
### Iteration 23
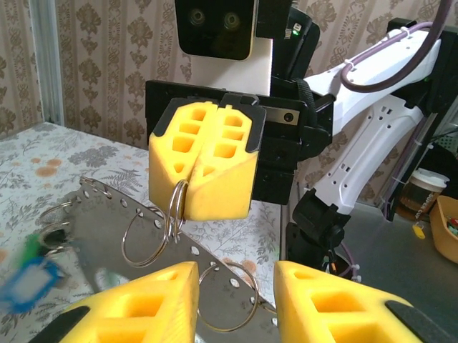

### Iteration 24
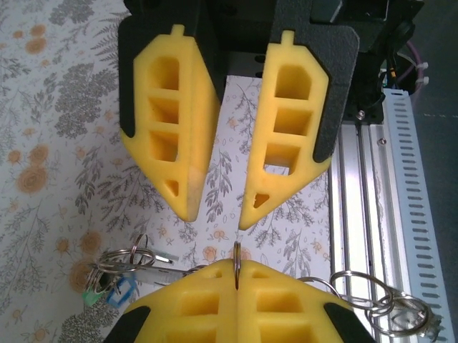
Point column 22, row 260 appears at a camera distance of 14.4 in.
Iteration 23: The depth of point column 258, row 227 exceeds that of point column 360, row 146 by 6.7 in.
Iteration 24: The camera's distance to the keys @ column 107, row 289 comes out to 13.4 in.
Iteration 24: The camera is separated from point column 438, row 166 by 15.3 in.
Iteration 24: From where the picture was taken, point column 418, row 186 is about 14.9 in away.
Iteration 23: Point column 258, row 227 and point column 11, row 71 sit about 28.6 in from each other.
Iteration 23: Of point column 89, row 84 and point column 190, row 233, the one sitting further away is point column 89, row 84.
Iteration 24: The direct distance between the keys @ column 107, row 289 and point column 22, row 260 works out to 5.0 in.
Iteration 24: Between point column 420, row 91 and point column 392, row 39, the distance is 5.8 in.
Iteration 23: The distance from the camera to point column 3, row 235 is 17.6 in.
